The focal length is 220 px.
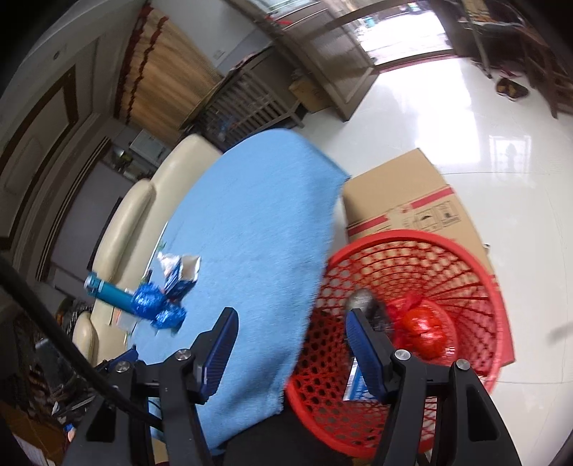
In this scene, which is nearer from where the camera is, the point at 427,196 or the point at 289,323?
the point at 289,323

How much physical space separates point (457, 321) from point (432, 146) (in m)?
1.004

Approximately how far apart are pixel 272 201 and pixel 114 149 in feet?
16.646

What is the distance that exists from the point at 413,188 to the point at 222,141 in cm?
268.5

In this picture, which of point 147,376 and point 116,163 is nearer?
point 147,376

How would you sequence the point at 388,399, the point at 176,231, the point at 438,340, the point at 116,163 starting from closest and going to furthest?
the point at 388,399 → the point at 438,340 → the point at 176,231 → the point at 116,163

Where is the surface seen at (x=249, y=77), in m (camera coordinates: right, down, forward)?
(-0.361, -1.533, 1.453)

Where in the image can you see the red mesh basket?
(462, 258)

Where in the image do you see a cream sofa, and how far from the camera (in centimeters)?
[136, 201], 79.9 centimeters

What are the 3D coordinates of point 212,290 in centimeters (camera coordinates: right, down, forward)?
(-11.0, 5.3, 29.3)

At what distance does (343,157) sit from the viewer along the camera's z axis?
1249 millimetres

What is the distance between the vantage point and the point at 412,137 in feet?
3.106

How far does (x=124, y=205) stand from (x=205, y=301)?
33.10 inches

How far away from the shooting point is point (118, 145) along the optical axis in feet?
10.412

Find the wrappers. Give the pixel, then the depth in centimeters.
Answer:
(150, 301), 32.8 centimeters

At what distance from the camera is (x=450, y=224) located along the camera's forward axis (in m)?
0.286

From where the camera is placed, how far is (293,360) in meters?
0.215

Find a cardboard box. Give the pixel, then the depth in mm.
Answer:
[405,194], 359 mm

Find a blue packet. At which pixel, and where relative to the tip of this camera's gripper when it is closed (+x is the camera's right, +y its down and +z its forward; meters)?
(356, 387), offset (0.076, 0.121, 0.085)

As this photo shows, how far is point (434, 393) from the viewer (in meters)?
0.060

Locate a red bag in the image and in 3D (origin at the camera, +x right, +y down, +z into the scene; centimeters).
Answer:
(423, 330), at (16.3, 9.5, 22.3)

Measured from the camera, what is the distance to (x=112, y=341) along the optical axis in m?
0.733

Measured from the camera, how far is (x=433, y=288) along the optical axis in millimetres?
236
